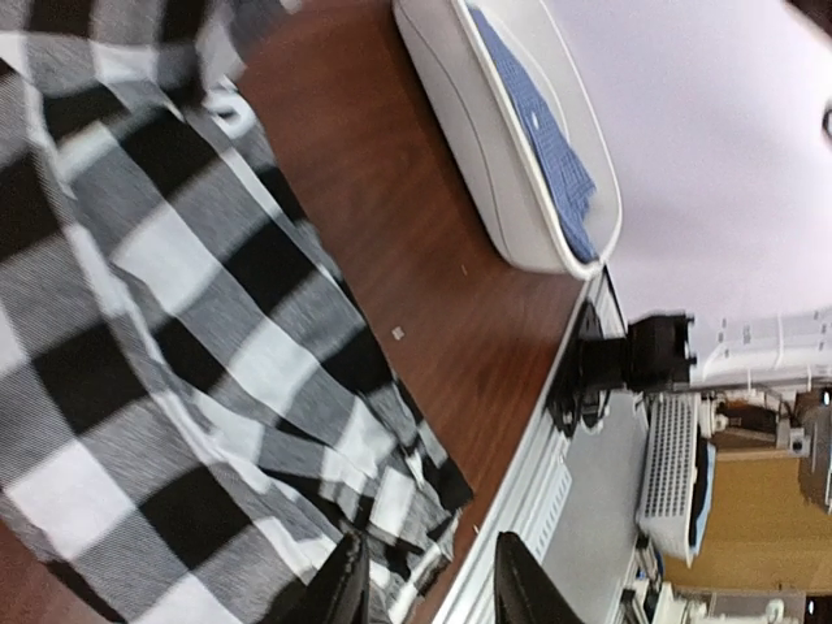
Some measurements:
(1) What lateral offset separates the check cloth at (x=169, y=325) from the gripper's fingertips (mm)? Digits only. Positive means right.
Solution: -114
